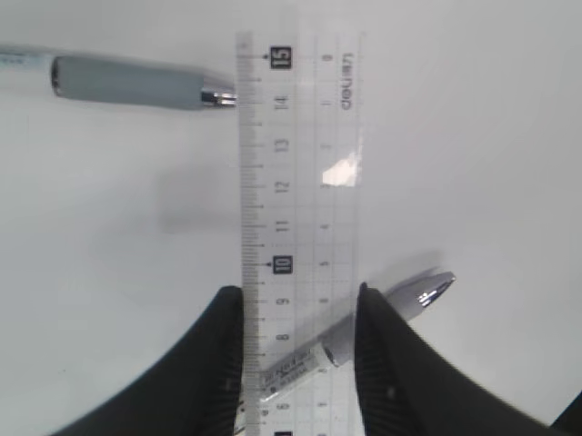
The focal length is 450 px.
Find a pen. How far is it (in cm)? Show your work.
Pixel: (75, 77)
Endpoints: (115, 102), (119, 61)
Size in pixels = √((119 − 115)² + (102 − 61)²) = 41 px
True size ≈ 1.2 cm
Depth = focal length × true size / size in pixels = 450 × 1.2 / 41 = 13.2 cm
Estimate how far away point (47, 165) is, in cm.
14.1
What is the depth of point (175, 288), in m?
0.161
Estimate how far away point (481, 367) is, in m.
0.192
